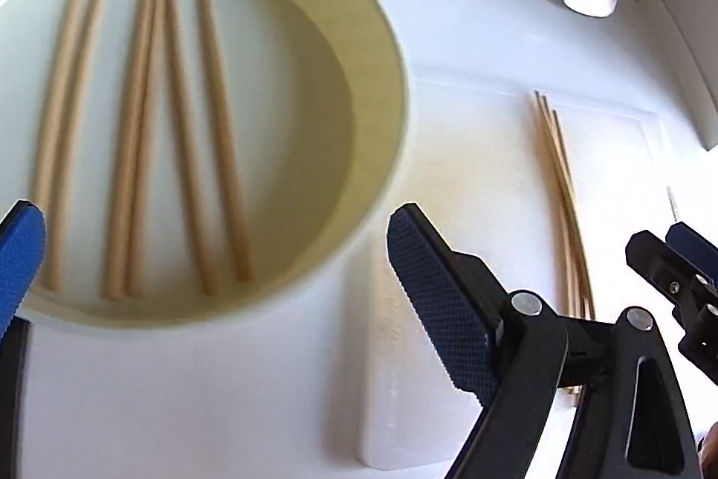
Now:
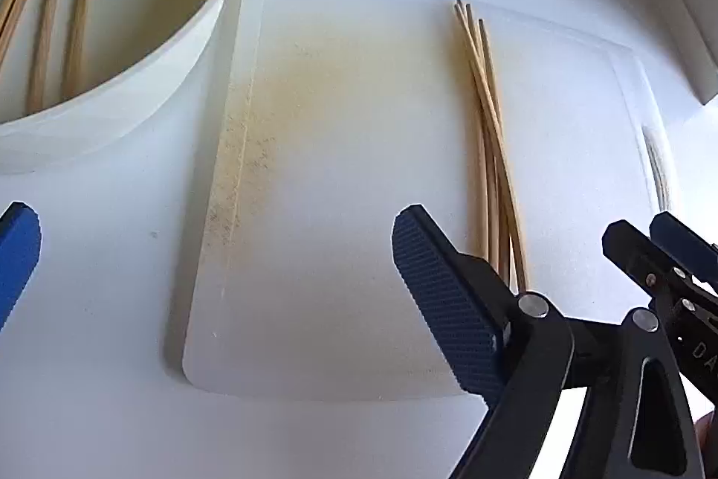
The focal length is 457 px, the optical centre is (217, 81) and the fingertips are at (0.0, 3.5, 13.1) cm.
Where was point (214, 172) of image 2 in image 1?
[374, 290]
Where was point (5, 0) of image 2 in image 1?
[129, 101]
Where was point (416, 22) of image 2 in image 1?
[507, 119]
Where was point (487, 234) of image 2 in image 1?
[571, 303]
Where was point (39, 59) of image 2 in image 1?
[191, 183]
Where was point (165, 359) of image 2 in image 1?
[343, 454]
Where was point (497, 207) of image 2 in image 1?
[577, 279]
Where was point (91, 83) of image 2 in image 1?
[253, 216]
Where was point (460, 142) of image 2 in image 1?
[549, 230]
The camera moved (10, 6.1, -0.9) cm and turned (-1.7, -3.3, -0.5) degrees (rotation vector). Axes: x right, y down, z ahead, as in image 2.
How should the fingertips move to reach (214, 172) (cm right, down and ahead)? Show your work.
Match in image 1: (374, 290)
Lens distortion: too large to triangulate
Estimated depth ≈ 23.3 cm
Right of the camera = (x - centre x) × depth / focal length = (214 - 217) × 23.3 / 457 = -0.2 cm
Down from the camera = (y - centre y) × depth / focal length = (172 - 81) × 23.3 / 457 = 4.6 cm
Offset = (right, down, depth) - fingertips = (-0.2, 4.6, 23.3) - (0.0, 3.5, 13.1) = (-0.2, 1.1, 10.2) cm
If I closed now, would that point be between the fingertips? no
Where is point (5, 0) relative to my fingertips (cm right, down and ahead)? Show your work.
Match in image 1: (129, 101)
Lens distortion: too large to triangulate
Estimated depth ≈ 26.8 cm
Right of the camera ≈ -13.6 cm
Down from the camera ≈ -5.2 cm
Offset = (right, down, depth) - fingertips = (-13.6, -5.2, 26.8) - (0.0, 3.5, 13.1) = (-13.6, -8.7, 13.7) cm
If I closed now, would that point be between the fingertips? no
